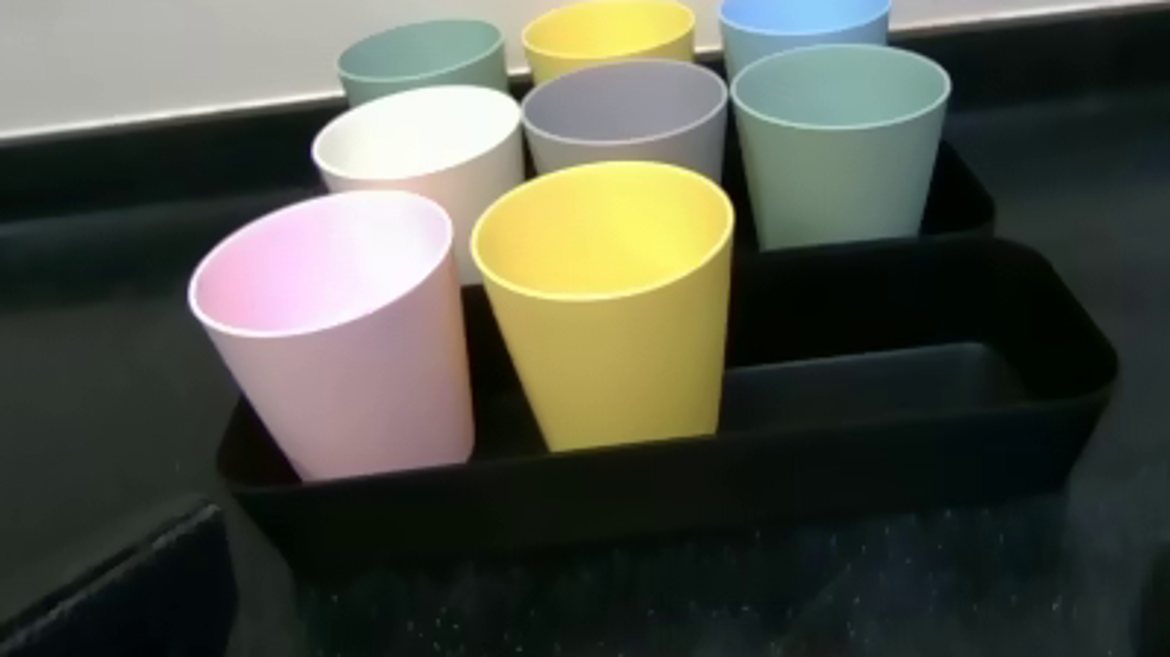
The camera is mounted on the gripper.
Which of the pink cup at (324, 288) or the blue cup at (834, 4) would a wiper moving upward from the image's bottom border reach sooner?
the pink cup
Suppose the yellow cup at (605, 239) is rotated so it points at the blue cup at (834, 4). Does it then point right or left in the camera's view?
right
